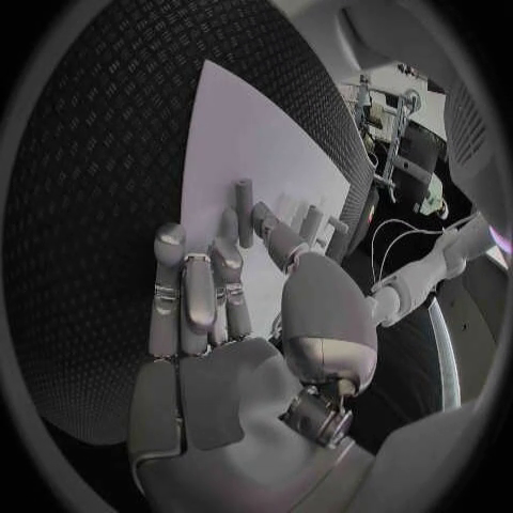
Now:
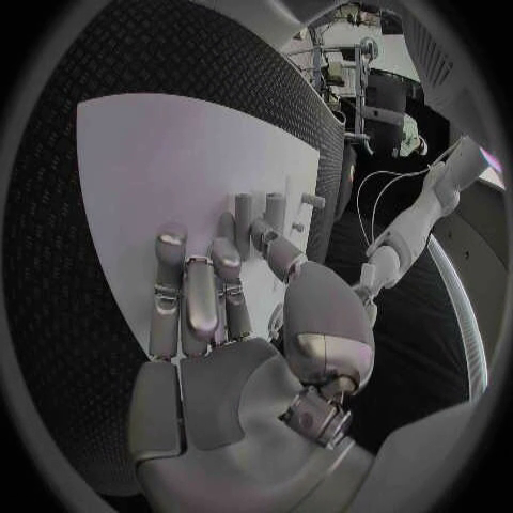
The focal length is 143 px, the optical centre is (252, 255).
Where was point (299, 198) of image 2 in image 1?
[327, 218]
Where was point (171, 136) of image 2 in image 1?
[260, 130]
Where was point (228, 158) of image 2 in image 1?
[289, 165]
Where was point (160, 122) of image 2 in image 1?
[255, 115]
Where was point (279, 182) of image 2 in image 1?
[315, 197]
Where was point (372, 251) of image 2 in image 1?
[377, 289]
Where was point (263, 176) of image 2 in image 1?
[307, 189]
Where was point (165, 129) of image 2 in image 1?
[257, 123]
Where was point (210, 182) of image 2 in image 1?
[274, 177]
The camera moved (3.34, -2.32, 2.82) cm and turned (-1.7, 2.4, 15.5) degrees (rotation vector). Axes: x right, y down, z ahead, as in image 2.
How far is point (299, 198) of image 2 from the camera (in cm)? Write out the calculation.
In image 1: (327, 218)
Lens distortion: too large to triangulate
Depth by eye: about 24.6 cm
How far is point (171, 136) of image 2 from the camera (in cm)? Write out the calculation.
In image 1: (260, 130)
Lens distortion: too large to triangulate
Depth by eye: about 7.5 cm
